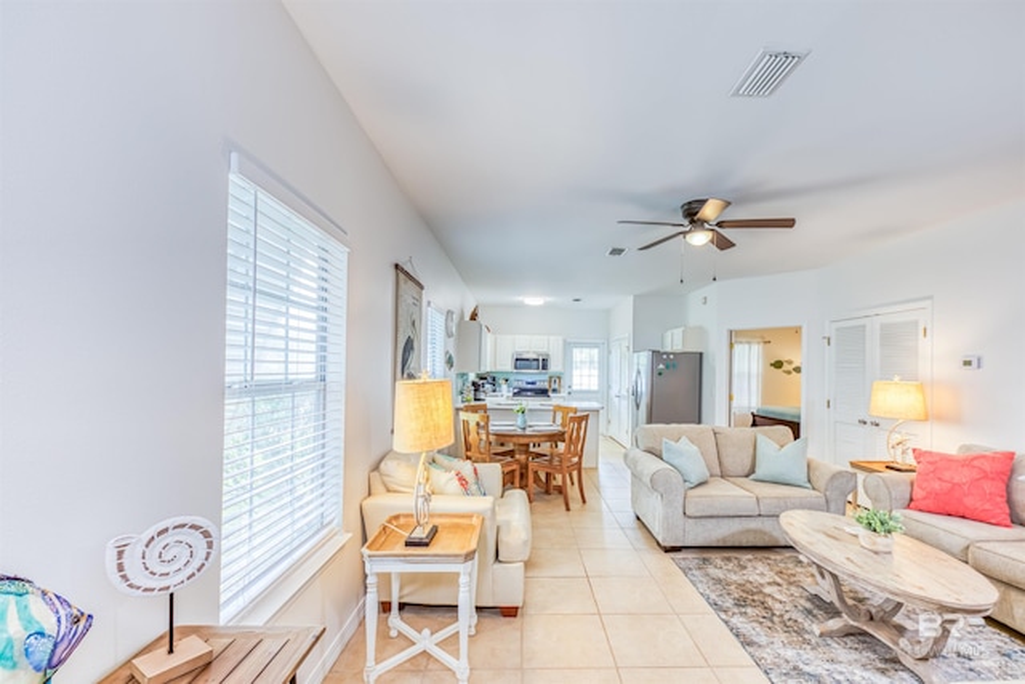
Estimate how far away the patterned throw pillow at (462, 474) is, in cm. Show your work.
Opposite edges: (437, 453), (485, 495)
Actual size ≈ 44.2 cm
Apparent size = √((485 - 437)² + (495 - 453)²) = 64 px
Focal length ≈ 450 px
Depth = focal length · actual size / apparent size = 450 · 44.2 / 64 = 310.8 cm
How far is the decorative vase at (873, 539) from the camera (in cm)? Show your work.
Opposite edges: (857, 538), (893, 545)
Actual size ≈ 18.7 cm
Apparent size = √((893 - 857)² + (545 - 538)²) = 37 px
Depth = focal length · actual size / apparent size = 450 · 18.7 / 37 = 227.4 cm
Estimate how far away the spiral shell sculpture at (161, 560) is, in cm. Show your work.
Opposite edges: (108, 577), (219, 538)
Actual size ≈ 24.5 cm
Apparent size = √((219 - 108)² + (577 - 538)²) = 118 px
Depth = focal length · actual size / apparent size = 450 · 24.5 / 118 = 93.4 cm
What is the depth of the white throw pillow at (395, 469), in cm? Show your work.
Opposite edges: (377, 469), (417, 469)
Actual size ≈ 23.2 cm
Apparent size = 417 - 377 = 40 px
Depth = focal length · actual size / apparent size = 450 · 23.2 / 40 = 261.0 cm
